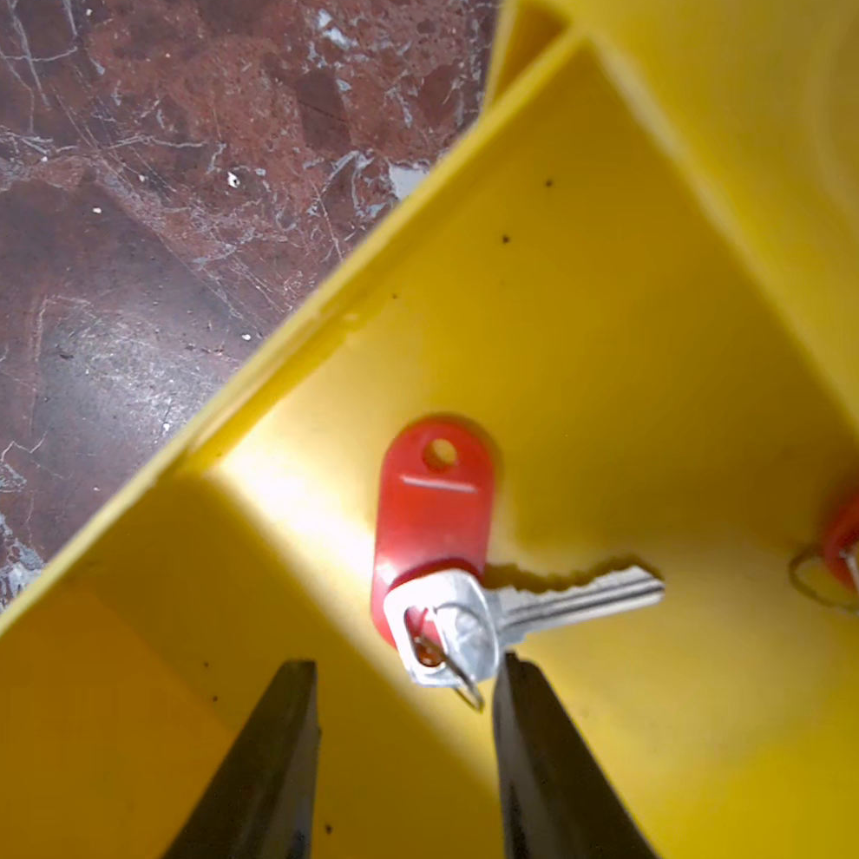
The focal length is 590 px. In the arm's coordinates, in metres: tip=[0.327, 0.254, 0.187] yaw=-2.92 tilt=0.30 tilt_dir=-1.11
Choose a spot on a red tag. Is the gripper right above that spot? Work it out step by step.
Red tag: pixel (436, 465)
Where the gripper would land: (415, 605)
Gap right in the picture: about 0.004 m
Gap up in the picture: about 0.026 m
Picture right, in the arm's axes = (cos(yaw), sin(yaw)) = (cos(-2.92), sin(-2.92)) = (-0.976, -0.220)
Picture up, in the arm's axes = (-sin(yaw), cos(yaw)) = (0.220, -0.976)
Move = gap right * picture right + gap up * picture up = 0.004 * (-0.976, -0.220) + 0.026 * (0.220, -0.976) = (0.002, -0.026) m
Goal = tip + move = (0.327, 0.254) + (0.002, -0.026) = (0.329, 0.228) m
Distance to move = sqrt(0.002^2 + (-0.026)^2) = 0.026 m
Lined up (within 0.02 m)? 0.026 >= 0.02, so no
